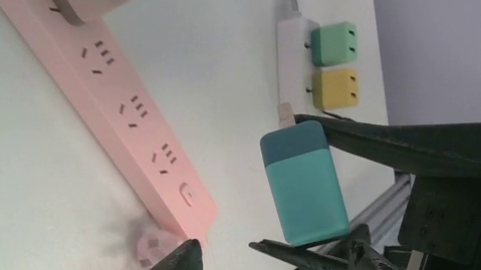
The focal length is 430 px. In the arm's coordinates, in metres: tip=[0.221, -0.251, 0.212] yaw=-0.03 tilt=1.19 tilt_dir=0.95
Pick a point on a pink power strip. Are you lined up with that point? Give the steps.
Pink power strip: at (77, 50)
Spot straight below the gripper: (13, 225)
Gap right in the image ~ 0.025 m
Gap up in the image ~ 0.111 m
Image right, in the arm's axes = (cos(yaw), sin(yaw)) = (cos(-0.03), sin(-0.03)) = (1.000, -0.030)
Image up, in the arm's axes = (-sin(yaw), cos(yaw)) = (0.030, 1.000)
Move = gap right * image right + gap up * image up = 0.025 * (1.000, -0.030) + 0.111 * (0.030, 1.000) = (0.028, 0.110) m
Target = tip + move = (0.221, -0.251) + (0.028, 0.110) = (0.249, -0.141) m
Distance to move = sqrt(0.028**2 + 0.110**2) = 0.114 m
Lined up (within 0.02 m)? 0.114 >= 0.02, so no
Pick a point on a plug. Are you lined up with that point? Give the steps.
Plug: at (334, 37)
Spot straight below the gripper: (13, 225)
Gap right in the image ~ 0.296 m
Gap up in the image ~ 0.190 m
Image right, in the arm's axes = (cos(yaw), sin(yaw)) = (cos(-0.03), sin(-0.03)) = (1.000, -0.030)
Image up, in the arm's axes = (-sin(yaw), cos(yaw)) = (0.030, 1.000)
Move = gap right * image right + gap up * image up = 0.296 * (1.000, -0.030) + 0.190 * (0.030, 1.000) = (0.302, 0.181) m
Target = tip + move = (0.221, -0.251) + (0.302, 0.181) = (0.523, -0.070) m
Distance to move = sqrt(0.302**2 + 0.181**2) = 0.352 m
Lined up (within 0.02 m)? 0.352 >= 0.02, so no
